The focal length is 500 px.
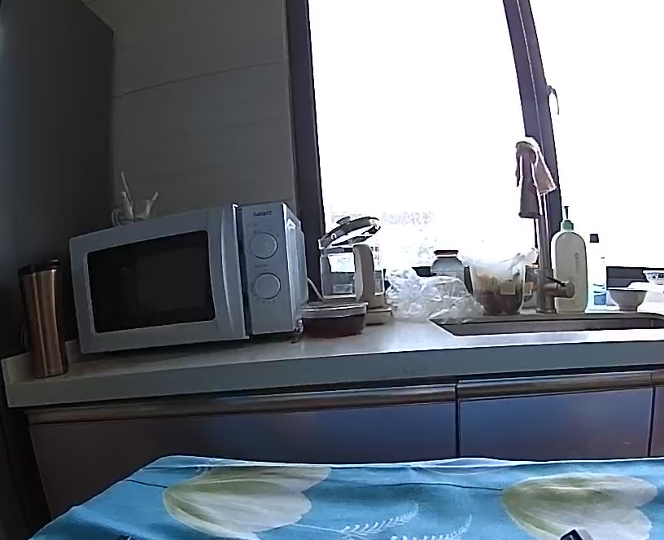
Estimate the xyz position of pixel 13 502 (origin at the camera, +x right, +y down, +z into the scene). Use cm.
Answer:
(-57.2, 36.4, 68.0)

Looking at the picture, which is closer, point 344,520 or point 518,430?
point 344,520

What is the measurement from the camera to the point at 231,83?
1292mm

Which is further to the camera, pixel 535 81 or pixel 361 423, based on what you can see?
pixel 535 81

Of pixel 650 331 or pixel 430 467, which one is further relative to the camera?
pixel 650 331

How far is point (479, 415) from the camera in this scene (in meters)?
0.680

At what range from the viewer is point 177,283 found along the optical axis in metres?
0.901

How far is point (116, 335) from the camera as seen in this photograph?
915mm

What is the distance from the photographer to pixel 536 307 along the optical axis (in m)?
1.158

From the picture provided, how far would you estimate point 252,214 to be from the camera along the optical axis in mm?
914

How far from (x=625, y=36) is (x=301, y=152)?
1.178m

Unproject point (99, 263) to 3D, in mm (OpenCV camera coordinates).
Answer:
(-460, -34, 929)

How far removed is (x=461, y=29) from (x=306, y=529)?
1482 mm

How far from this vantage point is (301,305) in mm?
998

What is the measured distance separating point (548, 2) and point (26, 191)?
157.2 cm

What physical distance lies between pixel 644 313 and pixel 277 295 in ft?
3.028

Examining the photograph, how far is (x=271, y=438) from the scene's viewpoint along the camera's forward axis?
0.697 metres

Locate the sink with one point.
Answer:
[556, 324]
